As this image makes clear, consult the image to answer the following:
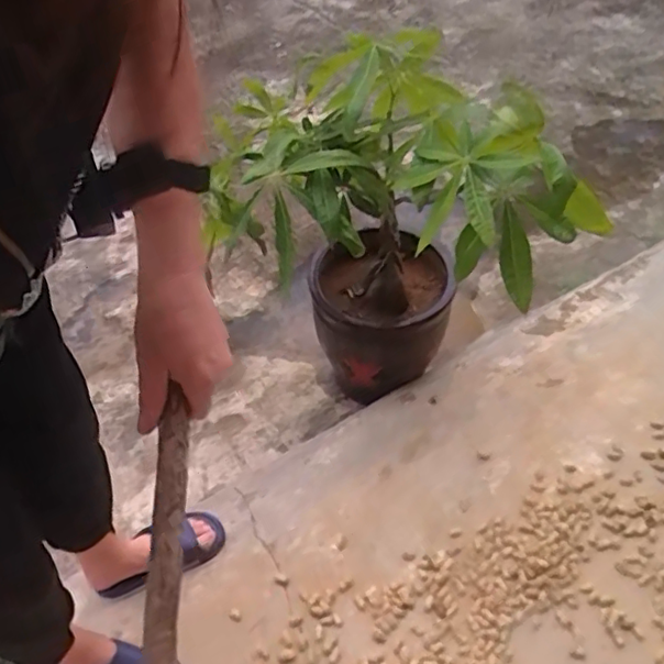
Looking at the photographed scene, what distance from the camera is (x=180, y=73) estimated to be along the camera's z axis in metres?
0.493

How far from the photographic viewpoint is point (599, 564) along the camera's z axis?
1.255m

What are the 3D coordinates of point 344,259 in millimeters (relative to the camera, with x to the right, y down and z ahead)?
(30, -171, 1549)

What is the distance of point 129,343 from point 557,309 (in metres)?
1.156

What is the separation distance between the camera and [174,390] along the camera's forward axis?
0.523m

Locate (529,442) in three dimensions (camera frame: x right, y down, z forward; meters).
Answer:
(0.438, 0.245, 1.450)

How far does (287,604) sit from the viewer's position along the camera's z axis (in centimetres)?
120.0

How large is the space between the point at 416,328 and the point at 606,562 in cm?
61.4

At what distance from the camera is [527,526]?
129.1 cm

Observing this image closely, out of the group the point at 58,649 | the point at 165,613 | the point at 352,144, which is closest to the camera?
the point at 165,613

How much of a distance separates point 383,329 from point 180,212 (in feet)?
3.563

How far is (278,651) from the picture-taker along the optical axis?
1151 mm

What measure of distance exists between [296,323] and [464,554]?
0.812m

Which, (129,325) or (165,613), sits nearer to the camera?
(165,613)

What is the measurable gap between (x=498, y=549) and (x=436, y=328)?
491mm

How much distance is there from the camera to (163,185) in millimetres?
497

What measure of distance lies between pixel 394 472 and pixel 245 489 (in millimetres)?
318

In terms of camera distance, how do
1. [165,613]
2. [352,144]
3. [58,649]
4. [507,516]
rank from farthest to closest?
1. [507,516]
2. [352,144]
3. [58,649]
4. [165,613]

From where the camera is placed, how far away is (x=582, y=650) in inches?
45.14

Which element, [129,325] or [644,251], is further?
[129,325]

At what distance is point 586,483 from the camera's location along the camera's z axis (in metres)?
1.363

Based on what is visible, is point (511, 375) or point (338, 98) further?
point (511, 375)

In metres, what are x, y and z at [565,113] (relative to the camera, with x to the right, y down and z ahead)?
(0.914, -0.853, 2.554)
